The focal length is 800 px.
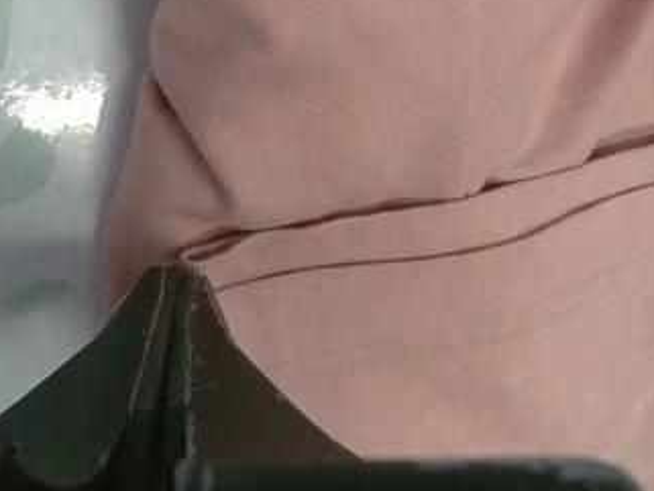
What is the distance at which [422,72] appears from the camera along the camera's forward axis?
0.489ft

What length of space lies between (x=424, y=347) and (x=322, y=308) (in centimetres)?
3.5

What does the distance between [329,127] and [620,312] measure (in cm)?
14.3

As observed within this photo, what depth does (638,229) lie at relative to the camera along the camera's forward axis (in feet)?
0.78

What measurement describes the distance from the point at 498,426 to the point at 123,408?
16.6 centimetres

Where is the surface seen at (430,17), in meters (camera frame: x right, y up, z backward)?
(0.019, 0.041, -0.143)

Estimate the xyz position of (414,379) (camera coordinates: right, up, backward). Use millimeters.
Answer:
(21, -32, -202)

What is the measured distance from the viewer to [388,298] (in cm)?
18.5

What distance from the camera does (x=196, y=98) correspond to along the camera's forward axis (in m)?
0.13

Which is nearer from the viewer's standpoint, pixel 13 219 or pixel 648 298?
pixel 13 219

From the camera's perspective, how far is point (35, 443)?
72 millimetres

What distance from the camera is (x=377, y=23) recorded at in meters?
0.14

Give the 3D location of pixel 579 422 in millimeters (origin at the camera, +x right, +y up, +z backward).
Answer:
(76, -53, -260)

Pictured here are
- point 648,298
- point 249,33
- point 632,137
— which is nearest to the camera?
point 249,33

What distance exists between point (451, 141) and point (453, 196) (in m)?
0.02

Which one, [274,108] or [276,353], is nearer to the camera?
[274,108]

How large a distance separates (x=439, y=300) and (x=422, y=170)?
1.53 inches

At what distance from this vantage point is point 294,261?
0.17m

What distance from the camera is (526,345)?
22.4 centimetres

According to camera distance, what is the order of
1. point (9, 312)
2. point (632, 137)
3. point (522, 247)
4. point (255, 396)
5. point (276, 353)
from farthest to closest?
point (632, 137), point (522, 247), point (276, 353), point (9, 312), point (255, 396)

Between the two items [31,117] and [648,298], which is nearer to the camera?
[31,117]

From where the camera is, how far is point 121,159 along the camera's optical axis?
0.487 feet

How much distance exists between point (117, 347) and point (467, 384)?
13.1 centimetres
